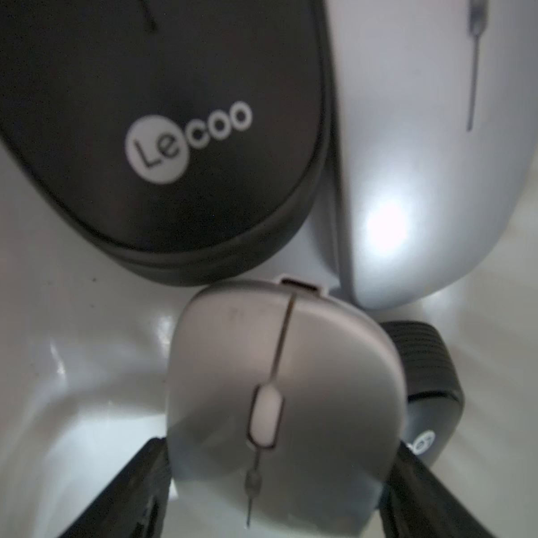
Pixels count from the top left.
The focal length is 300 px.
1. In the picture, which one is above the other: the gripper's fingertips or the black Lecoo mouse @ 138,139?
the black Lecoo mouse @ 138,139
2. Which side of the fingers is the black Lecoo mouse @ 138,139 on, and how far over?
left: 2.1 cm
